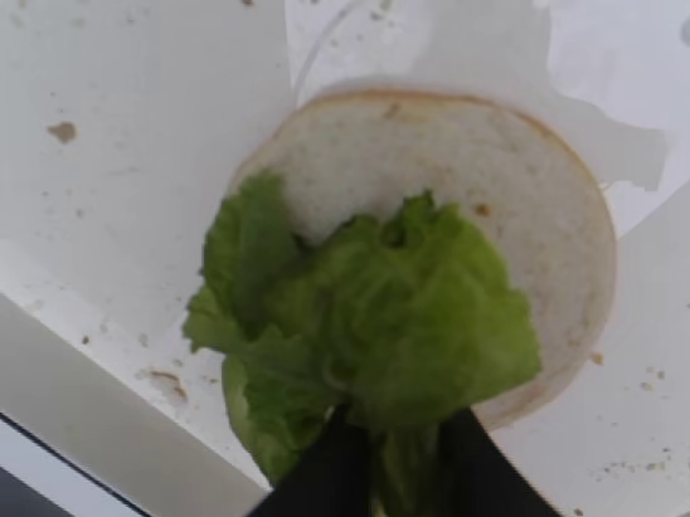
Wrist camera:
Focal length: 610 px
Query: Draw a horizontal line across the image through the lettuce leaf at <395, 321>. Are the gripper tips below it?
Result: Yes.
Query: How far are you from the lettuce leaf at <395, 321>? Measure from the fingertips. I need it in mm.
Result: 31 mm.
